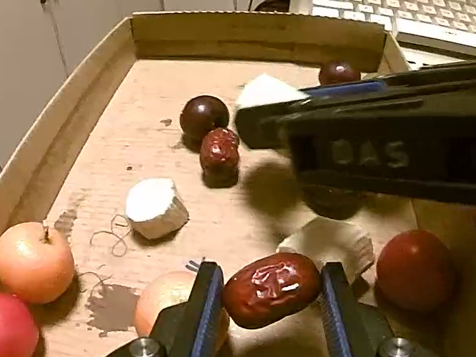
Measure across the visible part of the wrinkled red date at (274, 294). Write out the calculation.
Real span ≈ 1.9 cm
Opposite edges: (258, 259), (284, 317)
Span in the image = √((284 − 258)² + (317 − 259)²) = 64 px
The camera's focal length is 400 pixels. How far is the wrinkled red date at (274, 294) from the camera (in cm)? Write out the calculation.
Depth = focal length × real span / span in the image = 400 × 1.9 / 64 = 11.9 cm
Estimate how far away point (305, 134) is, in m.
0.09
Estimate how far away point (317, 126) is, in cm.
8.3
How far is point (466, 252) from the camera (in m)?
0.14
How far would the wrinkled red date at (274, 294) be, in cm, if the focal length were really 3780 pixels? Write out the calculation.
Depth = focal length × real span / span in the image = 3780 × 1.9 / 64 = 112.2 cm
